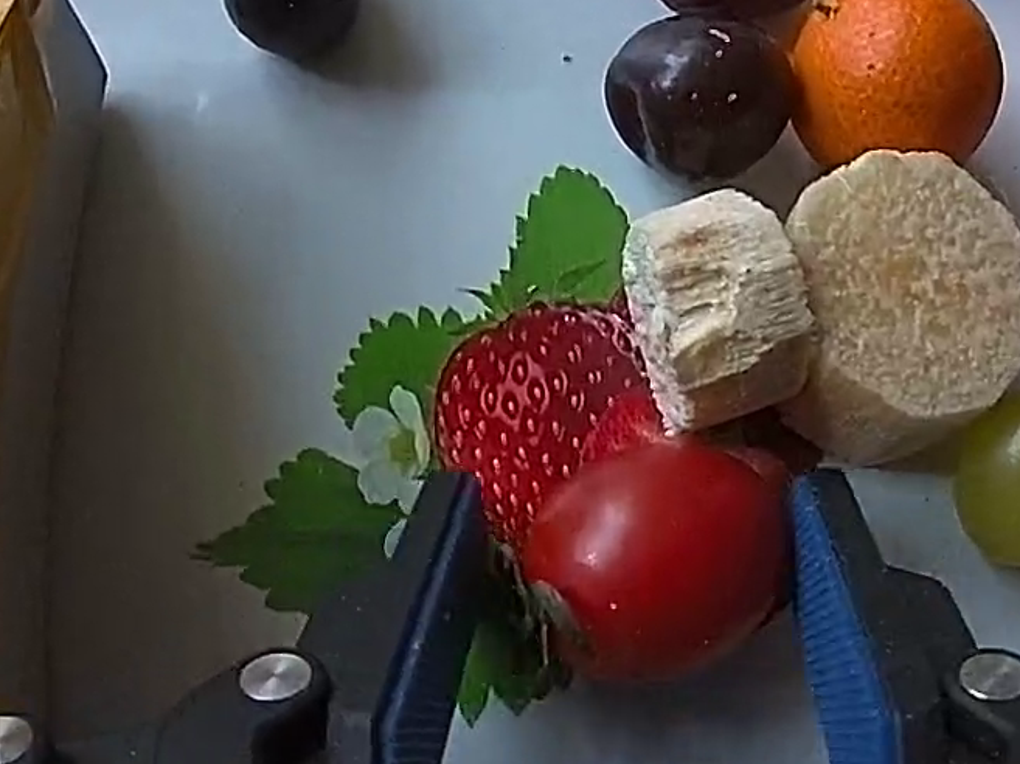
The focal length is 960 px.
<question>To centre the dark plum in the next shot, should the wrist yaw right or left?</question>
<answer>Right</answer>
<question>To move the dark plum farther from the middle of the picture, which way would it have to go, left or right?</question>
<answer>Right</answer>
